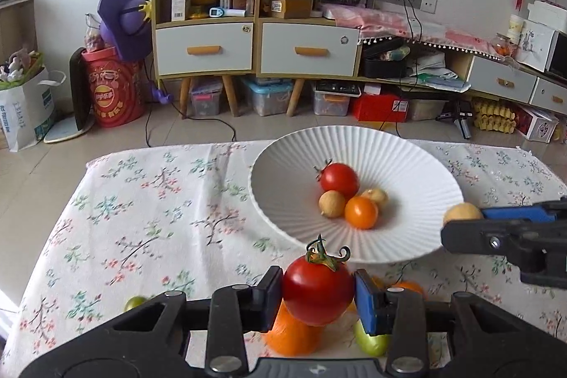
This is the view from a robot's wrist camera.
To drag the white ribbed plate seen at x=422, y=190 toward the centre of the photo, which way should it be pulled, left or right? left
If you index the photo as a matrix with rows counted from the top, does the orange cherry tomato seen at x=362, y=212 sit in a later row than the red cherry tomato seen at x=318, y=285? no
Is it false that the orange cherry tomato seen at x=362, y=212 is closer to the camera than the red cherry tomato seen at x=318, y=285? yes
